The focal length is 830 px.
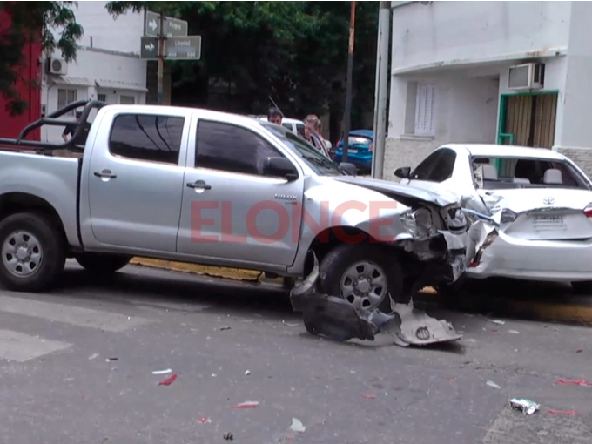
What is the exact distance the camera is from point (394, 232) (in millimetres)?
6893

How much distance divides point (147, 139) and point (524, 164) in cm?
404

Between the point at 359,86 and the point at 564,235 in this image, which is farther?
the point at 359,86

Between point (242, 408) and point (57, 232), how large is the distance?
11.9ft

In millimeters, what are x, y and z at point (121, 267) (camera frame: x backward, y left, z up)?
(-9526, 2015, -528)

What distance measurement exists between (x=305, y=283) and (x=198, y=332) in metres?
0.97

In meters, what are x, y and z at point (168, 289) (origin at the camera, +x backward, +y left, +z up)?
(-8.66, 1.34, -0.71)

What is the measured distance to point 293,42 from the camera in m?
30.6

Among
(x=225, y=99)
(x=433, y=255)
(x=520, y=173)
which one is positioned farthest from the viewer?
(x=225, y=99)

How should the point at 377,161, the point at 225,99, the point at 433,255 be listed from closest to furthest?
the point at 433,255, the point at 377,161, the point at 225,99

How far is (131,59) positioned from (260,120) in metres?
18.9

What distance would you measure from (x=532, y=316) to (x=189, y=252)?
349 centimetres

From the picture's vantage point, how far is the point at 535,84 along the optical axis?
12.5 meters

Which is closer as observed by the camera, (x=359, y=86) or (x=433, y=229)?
(x=433, y=229)

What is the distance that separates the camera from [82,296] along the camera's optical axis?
8.04 meters

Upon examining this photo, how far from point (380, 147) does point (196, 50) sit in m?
4.00

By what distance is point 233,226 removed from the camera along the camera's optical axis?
731 cm

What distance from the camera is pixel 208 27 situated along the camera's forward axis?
1071 inches

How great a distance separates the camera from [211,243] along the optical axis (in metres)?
7.39

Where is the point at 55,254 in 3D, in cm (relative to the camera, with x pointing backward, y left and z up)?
(-779, 227, -31)

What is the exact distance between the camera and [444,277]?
7277 mm

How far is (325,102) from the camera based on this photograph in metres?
32.6
